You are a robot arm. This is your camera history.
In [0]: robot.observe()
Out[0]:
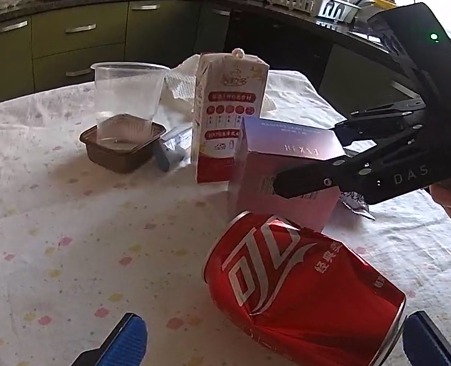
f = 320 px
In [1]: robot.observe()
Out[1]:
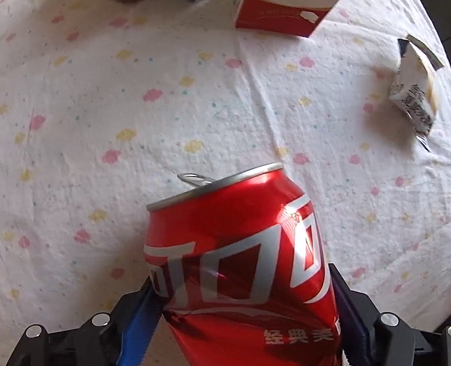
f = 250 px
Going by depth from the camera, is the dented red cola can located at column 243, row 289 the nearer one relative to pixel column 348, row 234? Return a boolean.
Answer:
True
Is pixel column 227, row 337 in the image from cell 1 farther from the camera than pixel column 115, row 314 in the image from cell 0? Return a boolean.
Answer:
False
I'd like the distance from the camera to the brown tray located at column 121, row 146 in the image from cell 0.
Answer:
283 millimetres
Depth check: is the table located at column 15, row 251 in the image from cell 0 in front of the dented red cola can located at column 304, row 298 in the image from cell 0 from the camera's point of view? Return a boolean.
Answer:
False
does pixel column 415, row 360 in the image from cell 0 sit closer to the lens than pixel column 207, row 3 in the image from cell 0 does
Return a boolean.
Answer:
True
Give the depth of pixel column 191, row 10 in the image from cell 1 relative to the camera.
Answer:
132 millimetres
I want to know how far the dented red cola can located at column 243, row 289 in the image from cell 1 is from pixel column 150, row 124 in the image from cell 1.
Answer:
93 millimetres
